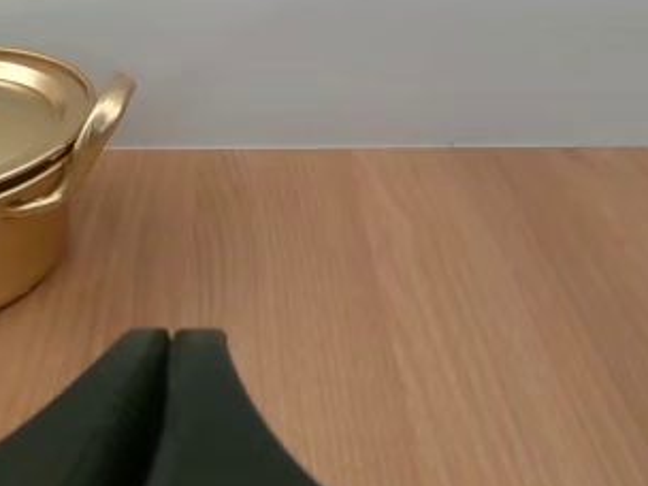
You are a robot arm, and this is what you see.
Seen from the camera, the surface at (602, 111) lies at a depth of 50.9 cm.
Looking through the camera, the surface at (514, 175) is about 47.8 cm away.
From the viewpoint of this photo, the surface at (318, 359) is 34.5 cm away.
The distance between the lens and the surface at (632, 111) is 51.1 cm.
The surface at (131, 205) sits 44.0 cm from the camera.
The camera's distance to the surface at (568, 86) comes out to 49.6 cm.
